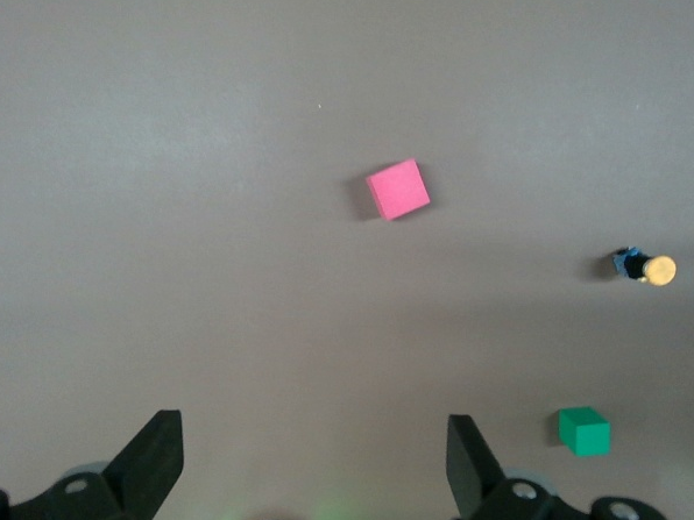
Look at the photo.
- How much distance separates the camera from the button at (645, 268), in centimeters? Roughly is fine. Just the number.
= 58
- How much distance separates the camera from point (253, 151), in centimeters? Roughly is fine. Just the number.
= 61
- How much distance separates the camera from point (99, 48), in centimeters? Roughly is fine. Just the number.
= 58
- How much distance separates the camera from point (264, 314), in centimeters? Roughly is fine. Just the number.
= 65
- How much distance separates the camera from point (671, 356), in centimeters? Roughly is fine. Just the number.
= 68
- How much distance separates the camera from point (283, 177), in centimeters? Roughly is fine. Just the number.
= 62
